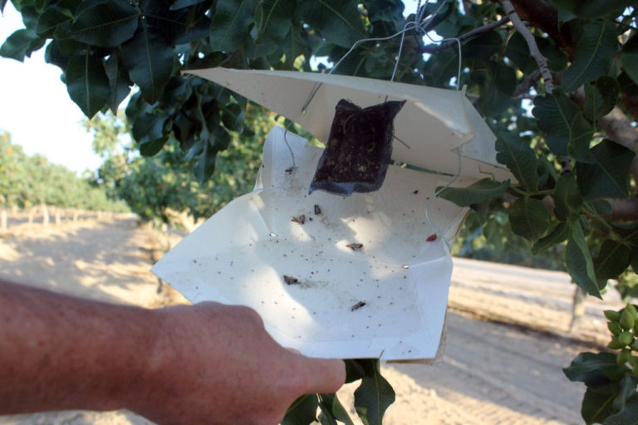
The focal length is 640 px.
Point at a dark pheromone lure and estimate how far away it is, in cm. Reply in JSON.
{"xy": [357, 148], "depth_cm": 53.3}
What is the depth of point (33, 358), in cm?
31.5
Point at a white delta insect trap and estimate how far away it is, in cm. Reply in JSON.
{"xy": [341, 237], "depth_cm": 52.5}
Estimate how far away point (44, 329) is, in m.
0.319
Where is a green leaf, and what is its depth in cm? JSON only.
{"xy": [149, 62], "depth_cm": 57.6}
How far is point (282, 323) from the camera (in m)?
0.459
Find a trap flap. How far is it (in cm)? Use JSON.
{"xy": [413, 122], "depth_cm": 48.1}
